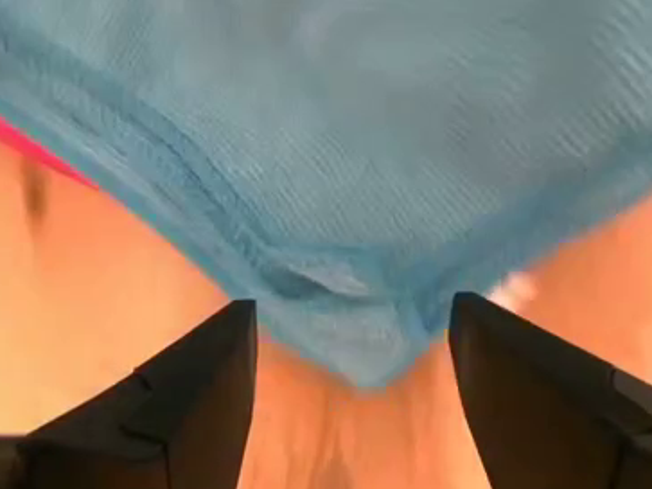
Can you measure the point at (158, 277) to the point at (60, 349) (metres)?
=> Somewhere around 0.039 metres.
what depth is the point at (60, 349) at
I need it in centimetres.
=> Looks like 18.1 centimetres.
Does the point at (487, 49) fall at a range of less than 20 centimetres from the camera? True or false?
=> True.
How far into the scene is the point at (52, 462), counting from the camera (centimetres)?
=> Approximately 3.7 centimetres.
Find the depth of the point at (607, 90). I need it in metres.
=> I'd say 0.161 metres.
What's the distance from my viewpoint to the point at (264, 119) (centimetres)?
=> It's 17.5 centimetres away.
